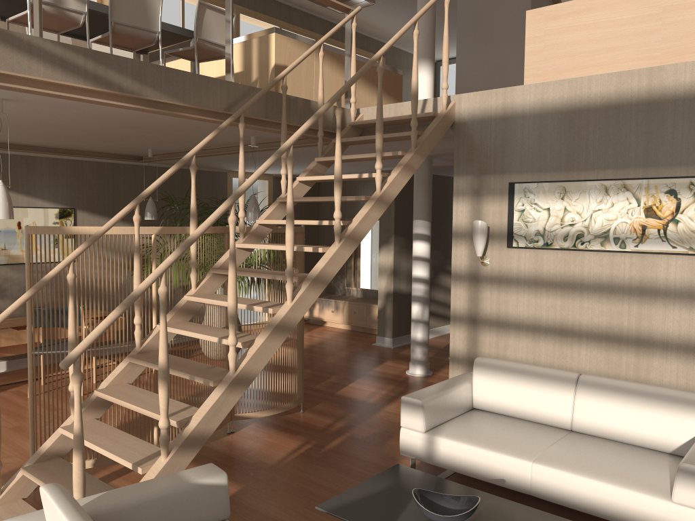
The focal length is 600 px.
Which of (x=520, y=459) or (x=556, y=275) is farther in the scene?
(x=556, y=275)

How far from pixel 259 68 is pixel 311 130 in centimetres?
151

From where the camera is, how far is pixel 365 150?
240 inches

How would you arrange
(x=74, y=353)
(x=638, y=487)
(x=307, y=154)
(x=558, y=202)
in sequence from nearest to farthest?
1. (x=74, y=353)
2. (x=638, y=487)
3. (x=558, y=202)
4. (x=307, y=154)

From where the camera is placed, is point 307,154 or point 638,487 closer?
point 638,487

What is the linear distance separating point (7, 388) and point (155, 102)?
3.69m

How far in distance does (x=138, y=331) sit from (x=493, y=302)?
8.46 feet

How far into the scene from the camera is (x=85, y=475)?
2596 mm

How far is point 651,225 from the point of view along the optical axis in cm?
388

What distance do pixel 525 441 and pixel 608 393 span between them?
0.61 m

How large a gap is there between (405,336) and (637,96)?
4.98m

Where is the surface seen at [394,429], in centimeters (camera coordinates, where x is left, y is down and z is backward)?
(-38, 138, -490)

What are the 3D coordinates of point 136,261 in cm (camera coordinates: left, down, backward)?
(132, 1, -376)

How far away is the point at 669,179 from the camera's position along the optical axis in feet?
12.5

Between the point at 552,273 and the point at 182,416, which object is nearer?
the point at 182,416

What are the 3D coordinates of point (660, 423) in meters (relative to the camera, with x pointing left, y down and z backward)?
(-1.80, 0.94, -3.45)

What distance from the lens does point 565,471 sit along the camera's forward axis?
10.5 feet

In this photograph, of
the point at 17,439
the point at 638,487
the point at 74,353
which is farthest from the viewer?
the point at 17,439

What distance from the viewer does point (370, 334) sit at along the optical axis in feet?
29.4

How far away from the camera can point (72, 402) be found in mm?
3487

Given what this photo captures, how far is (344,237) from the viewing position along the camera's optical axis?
12.6ft

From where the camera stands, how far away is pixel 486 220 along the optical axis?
4638mm

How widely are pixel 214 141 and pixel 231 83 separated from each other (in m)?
1.75
